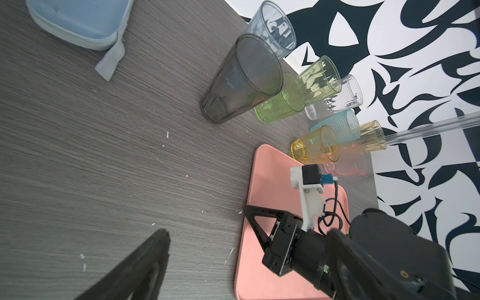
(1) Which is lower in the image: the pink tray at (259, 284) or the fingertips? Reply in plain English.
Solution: The pink tray at (259, 284) is lower in the image.
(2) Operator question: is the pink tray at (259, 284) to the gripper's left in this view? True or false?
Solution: False.
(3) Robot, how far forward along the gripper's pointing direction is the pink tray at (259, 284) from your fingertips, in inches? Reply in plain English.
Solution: 3.8 in from the fingertips.
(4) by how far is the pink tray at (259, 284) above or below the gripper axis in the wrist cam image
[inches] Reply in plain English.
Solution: Should be 9.8 in down.
